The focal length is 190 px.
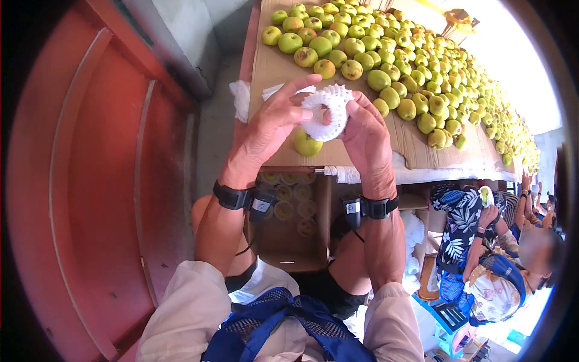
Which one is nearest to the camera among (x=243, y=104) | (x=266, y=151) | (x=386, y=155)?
(x=386, y=155)

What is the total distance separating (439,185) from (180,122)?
1173 mm

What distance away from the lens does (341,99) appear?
21.8cm

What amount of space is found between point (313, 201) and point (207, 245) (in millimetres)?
547

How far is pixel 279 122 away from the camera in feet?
0.713

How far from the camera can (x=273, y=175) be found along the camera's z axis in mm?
744

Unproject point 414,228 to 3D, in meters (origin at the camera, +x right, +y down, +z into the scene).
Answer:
(0.507, 0.163, 0.601)

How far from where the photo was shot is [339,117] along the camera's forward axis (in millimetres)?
227

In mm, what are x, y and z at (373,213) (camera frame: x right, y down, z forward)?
(148, 45, 293)

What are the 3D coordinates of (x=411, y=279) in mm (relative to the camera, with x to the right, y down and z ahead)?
(516, 383, 573)

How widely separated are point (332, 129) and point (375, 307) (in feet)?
1.044

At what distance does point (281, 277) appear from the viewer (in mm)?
518

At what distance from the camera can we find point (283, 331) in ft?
0.804

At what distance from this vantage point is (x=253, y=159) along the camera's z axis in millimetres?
267

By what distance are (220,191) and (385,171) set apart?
0.263 metres

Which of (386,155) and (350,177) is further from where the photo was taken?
(350,177)

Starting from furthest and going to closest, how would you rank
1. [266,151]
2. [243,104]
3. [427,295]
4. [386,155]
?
[427,295] → [243,104] → [266,151] → [386,155]

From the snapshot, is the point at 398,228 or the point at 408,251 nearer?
the point at 398,228

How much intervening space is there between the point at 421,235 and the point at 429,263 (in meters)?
0.189

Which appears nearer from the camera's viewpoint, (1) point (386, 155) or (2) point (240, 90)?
(1) point (386, 155)

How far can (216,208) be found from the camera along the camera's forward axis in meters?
0.289

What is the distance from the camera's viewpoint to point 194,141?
780 mm

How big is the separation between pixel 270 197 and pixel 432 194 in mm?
732
